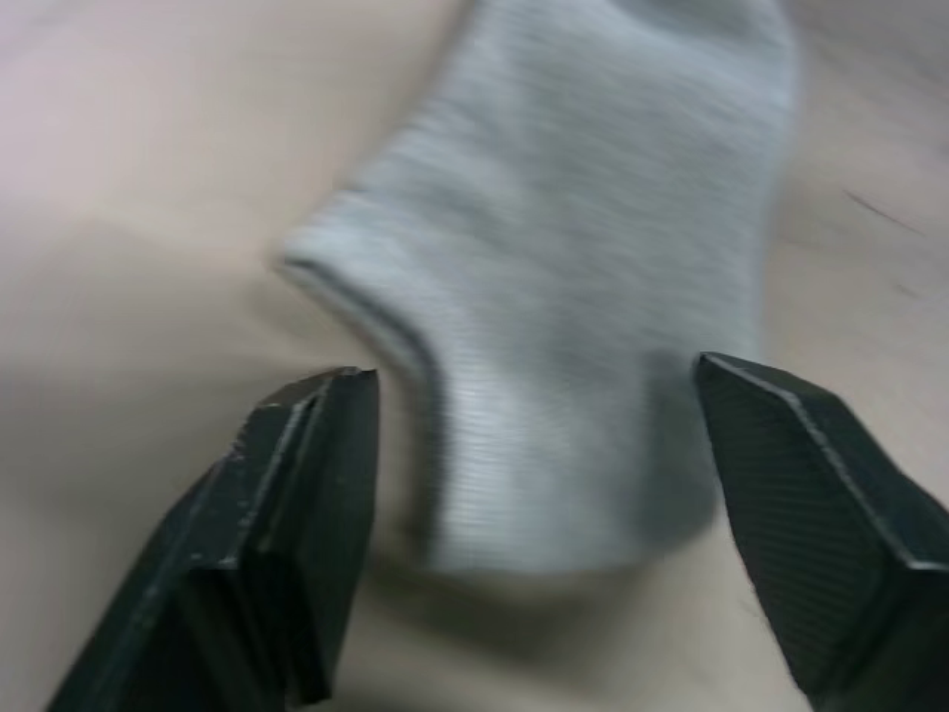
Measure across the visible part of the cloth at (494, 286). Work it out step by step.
Physical size ≈ 8.7 cm
Endpoints: (303, 286), (759, 286)
Size in the image = 759 − 303 = 456 px
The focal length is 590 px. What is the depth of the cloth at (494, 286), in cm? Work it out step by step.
Distance from the camera = focal length × physical size ÷ size in the image = 590 × 8.7 ÷ 456 = 11.3 cm
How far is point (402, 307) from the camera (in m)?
0.096
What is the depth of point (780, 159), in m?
0.127
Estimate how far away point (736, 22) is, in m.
0.137
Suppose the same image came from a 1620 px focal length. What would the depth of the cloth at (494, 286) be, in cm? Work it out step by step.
Distance from the camera = focal length × physical size ÷ size in the image = 1620 × 8.7 ÷ 456 = 30.9 cm
